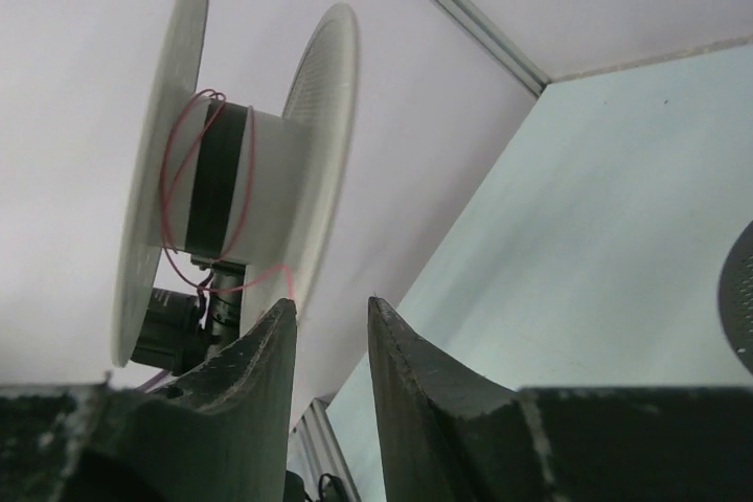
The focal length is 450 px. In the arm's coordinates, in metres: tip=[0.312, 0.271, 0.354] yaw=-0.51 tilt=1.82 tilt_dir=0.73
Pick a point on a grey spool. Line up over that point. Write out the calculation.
Grey spool: pixel (746, 276)
Going straight down, the gripper lands: below the picture
Error right in the picture ≈ 0.123 m
Error up in the picture ≈ 0.139 m
Picture right, in the arm's axes = (cos(yaw), sin(yaw)) = (cos(-0.51), sin(-0.51)) = (0.873, -0.488)
Picture up, in the arm's axes = (-sin(yaw), cos(yaw)) = (0.488, 0.873)
Move = error right * picture right + error up * picture up = 0.123 * (0.873, -0.488) + 0.139 * (0.488, 0.873) = (0.175, 0.061) m
Goal = tip + move = (0.312, 0.271) + (0.175, 0.061) = (0.487, 0.332) m
Length of the move = sqrt(0.175^2 + 0.061^2) = 0.185 m
Lined up before moving (within 0.02 m)? 0.185 >= 0.02, so no
